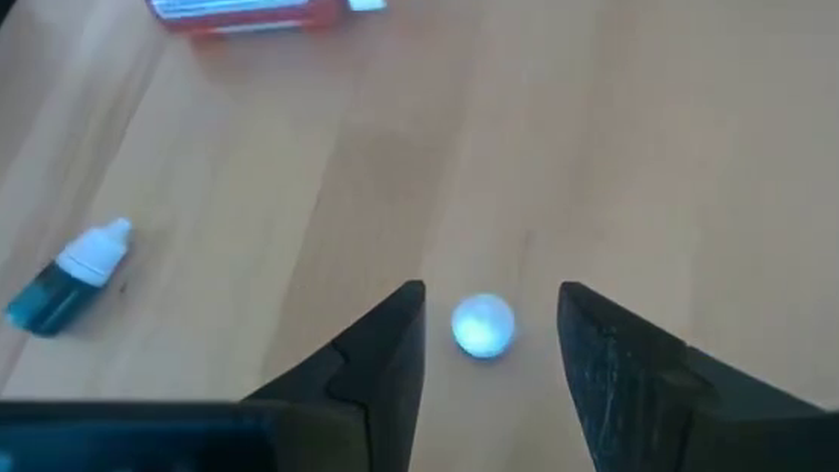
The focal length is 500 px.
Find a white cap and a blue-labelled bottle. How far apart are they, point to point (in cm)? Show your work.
White cap: at (91, 257), depth ≈ 18.0 cm
Blue-labelled bottle: at (44, 308), depth ≈ 17.2 cm
Offset across the image ≈ 2.1 cm
Depth offset = 18.0 - 17.2 = 0.8 cm
Distance = sqrt(offset across the image^2 + depth offset^2) = sqrt(2.1^2 + 0.8^2) = 2.2 cm
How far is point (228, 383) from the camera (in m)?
0.173
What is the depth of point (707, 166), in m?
0.183
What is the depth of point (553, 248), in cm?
17.9
